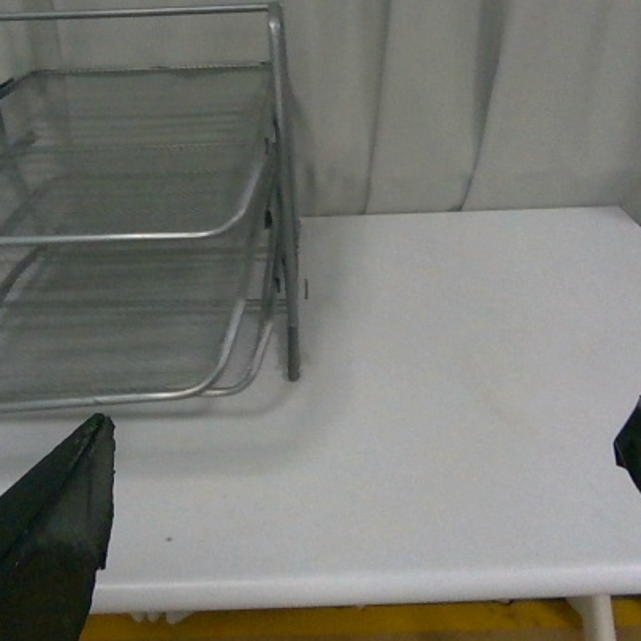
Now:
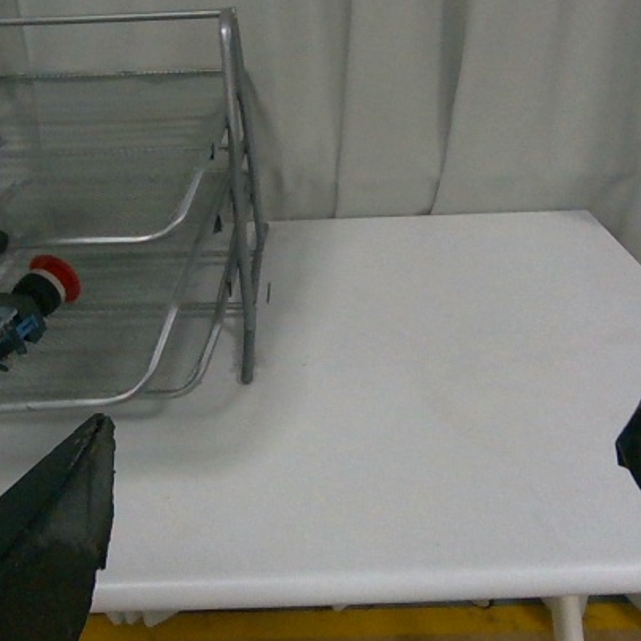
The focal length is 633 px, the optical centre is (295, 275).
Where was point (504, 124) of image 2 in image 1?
[539, 119]
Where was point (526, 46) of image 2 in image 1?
[564, 41]
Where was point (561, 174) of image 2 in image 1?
[594, 170]
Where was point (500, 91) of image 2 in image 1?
[537, 86]
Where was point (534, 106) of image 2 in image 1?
[570, 102]
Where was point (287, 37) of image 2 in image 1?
[323, 31]
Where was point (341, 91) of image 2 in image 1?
[376, 86]
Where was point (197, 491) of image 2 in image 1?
[251, 489]
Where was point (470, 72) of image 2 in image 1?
[508, 67]
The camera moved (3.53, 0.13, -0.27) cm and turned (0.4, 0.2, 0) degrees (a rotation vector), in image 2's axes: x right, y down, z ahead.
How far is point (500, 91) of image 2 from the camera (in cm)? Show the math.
In image 1: (537, 86)
Lens distortion: small
Corrected for the turn = (537, 86) rotated by (-0.4, -0.2, 0) degrees = (534, 91)
Shift in x = 534 − 500 = 34 px
Pixels from centre = 534 − 295 = 239 px
Depth = (focal length × move right − pixels from centre × move ahead) ÷ shift = (633 × 3.53 − 239 × (-0.27)) ÷ 34 = (2234.49 − (-64.53)) ÷ 34 = 2299.02 ÷ 34 = 67.6 cm
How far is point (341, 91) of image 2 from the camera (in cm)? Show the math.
In image 1: (376, 86)
Lens distortion: small
Corrected for the turn = (376, 86) rotated by (-0.4, -0.2, 0) degrees = (374, 91)
Shift in x = 374 − 341 = 33 px
Pixels from centre = 374 − 295 = 79 px
Depth = (focal length × move right − pixels from centre × move ahead) ÷ shift = (633 × 3.53 − 79 × (-0.27)) ÷ 33 = (2234.49 − (-21.33)) ÷ 33 = 2255.82 ÷ 33 = 68.4 cm
